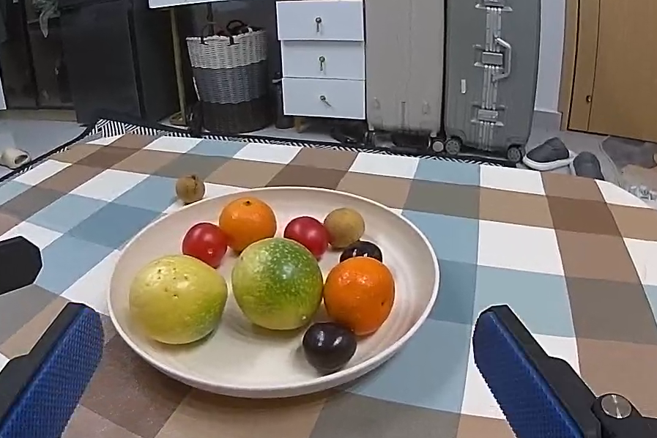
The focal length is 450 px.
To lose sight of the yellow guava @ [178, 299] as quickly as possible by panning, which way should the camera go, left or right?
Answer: Right
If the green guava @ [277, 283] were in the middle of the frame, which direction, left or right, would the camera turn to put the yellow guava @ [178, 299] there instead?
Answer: Left
